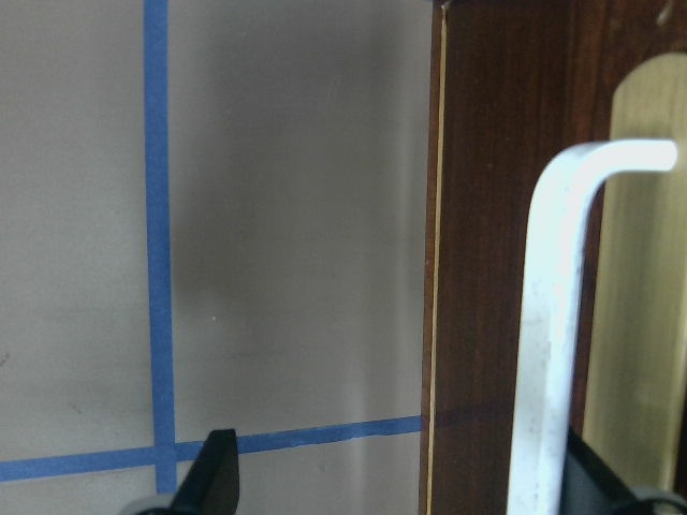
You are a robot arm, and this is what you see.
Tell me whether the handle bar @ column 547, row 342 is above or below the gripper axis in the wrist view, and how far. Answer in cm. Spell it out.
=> Four centimetres up
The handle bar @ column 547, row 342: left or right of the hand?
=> Right
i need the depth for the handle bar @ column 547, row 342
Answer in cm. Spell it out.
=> Thirteen centimetres
